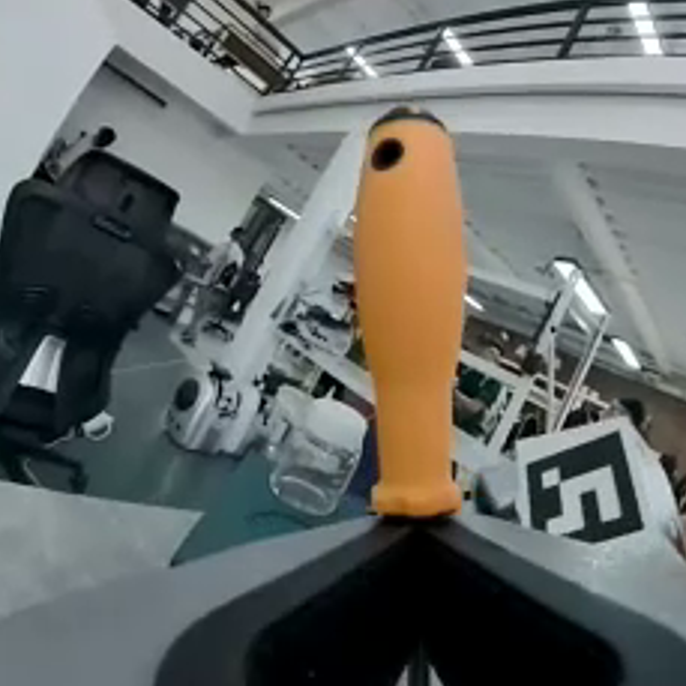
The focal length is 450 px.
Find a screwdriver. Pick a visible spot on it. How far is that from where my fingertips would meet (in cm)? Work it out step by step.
Where the fingertips would meet: at (444, 499), depth: about 11.0 cm
Screwdriver: at (411, 316), depth: about 10.7 cm
Ahead = object depth - fingertip depth = 10.7 - 11.0 = -0.3 cm
Right of the fingertips: about -0.8 cm
Down from the fingertips: about -4.8 cm
Straight-line distance = sqrt(ahead^2 + right^2 + down^2) = sqrt((-0.3)^2 + (-0.8)^2 + (-4.8)^2) = 4.9 cm
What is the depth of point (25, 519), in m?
0.352
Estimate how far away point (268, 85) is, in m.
5.378
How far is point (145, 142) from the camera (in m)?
4.985
